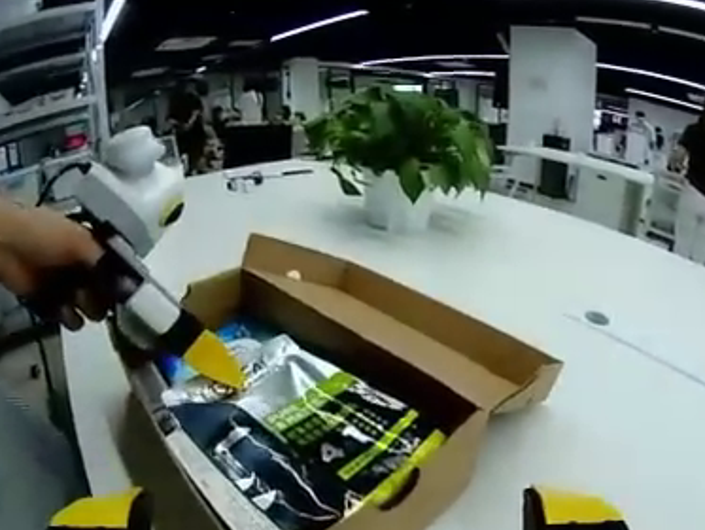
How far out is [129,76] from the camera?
5411 millimetres

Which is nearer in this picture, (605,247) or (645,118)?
(605,247)

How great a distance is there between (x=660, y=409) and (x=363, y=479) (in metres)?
0.34

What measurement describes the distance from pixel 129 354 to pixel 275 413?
19.0 cm

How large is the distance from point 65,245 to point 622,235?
1111mm

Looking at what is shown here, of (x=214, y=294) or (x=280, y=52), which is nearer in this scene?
(x=214, y=294)

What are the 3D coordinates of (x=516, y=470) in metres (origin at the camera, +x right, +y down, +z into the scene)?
(0.132, 0.156, 0.264)

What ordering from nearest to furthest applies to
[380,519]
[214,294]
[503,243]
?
[380,519] → [214,294] → [503,243]

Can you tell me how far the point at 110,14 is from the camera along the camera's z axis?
3346mm

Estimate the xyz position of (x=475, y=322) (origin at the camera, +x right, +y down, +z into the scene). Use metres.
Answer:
(0.123, 0.055, 0.383)

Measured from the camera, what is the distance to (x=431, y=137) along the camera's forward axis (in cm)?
69.6

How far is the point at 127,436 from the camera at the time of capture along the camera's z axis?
28.9 cm

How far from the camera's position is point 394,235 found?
783 millimetres

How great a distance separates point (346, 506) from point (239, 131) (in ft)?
10.46

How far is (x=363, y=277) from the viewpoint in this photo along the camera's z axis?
49.0 cm

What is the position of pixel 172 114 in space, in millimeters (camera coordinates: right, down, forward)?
(-2673, -2380, 5357)

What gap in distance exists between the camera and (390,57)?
590.7cm

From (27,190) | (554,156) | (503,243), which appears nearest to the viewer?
(503,243)

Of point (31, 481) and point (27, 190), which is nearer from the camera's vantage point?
point (31, 481)

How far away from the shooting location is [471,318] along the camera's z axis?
38.7cm

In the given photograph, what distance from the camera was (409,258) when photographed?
67.6cm

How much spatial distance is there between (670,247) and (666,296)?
238.2cm

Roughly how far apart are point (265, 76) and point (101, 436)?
270.80 inches
